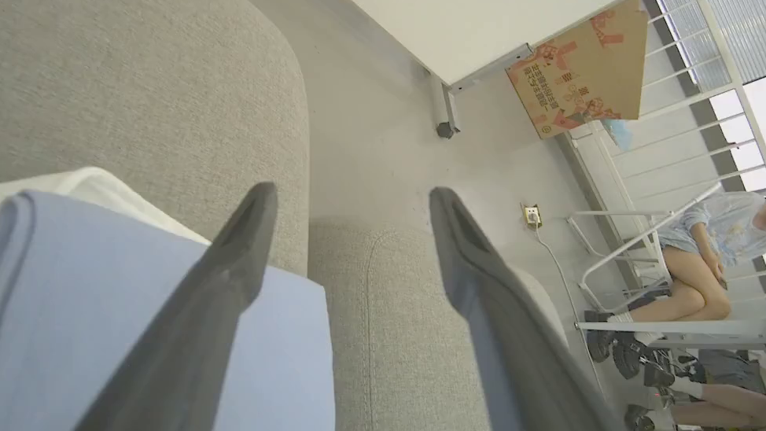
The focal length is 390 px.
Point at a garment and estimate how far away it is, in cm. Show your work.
Position in the image: (728, 210)
Endpoints: (707, 198), (724, 265)
Size in the image = √((724 − 707)² + (265 − 198)²) = 69 px
Actual size ≈ 30.6 cm
Distance = focal length × actual size ÷ size in the image = 390 × 30.6 ÷ 69 = 173.0 cm
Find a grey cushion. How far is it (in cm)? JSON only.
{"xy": [50, 51], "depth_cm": 20.0}
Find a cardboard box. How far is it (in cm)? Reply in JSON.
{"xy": [578, 80], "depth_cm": 203.3}
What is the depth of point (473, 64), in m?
1.310
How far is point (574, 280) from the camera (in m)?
1.729
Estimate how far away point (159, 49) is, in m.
0.252
